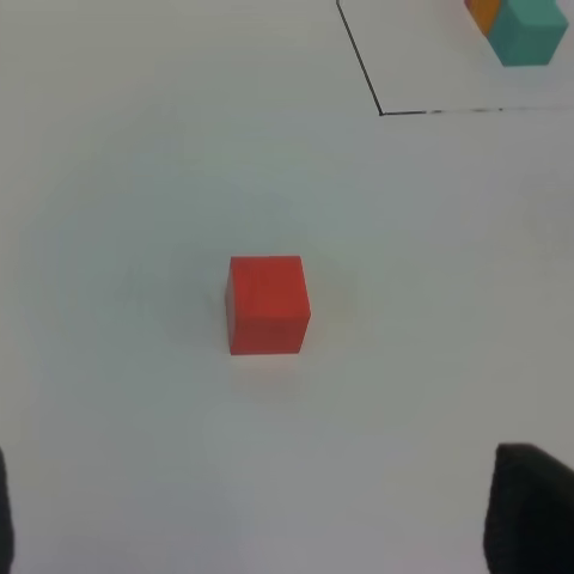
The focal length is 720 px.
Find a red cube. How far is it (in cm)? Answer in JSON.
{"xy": [268, 305], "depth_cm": 37.2}
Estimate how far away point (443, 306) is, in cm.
43.0
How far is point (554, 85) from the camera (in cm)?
56.1
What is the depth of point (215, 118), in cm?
51.4
